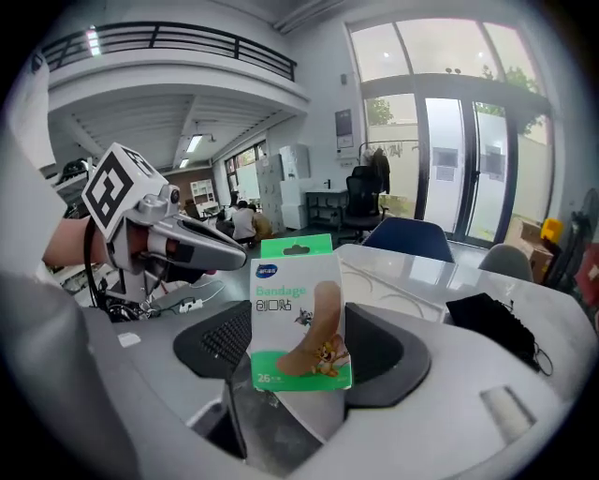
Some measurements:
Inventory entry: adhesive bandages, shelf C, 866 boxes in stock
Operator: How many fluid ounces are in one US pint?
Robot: 16 fluid ounces
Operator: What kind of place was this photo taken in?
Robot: It was taken in a bright indoor workspace with tall glass doors and an upper balcony.
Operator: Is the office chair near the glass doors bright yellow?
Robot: No, that office chair is black.
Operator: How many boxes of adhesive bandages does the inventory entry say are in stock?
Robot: The entry lists 866 boxes in stock.
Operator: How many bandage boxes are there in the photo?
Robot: Just one
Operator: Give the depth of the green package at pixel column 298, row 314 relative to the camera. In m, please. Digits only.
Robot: 0.09
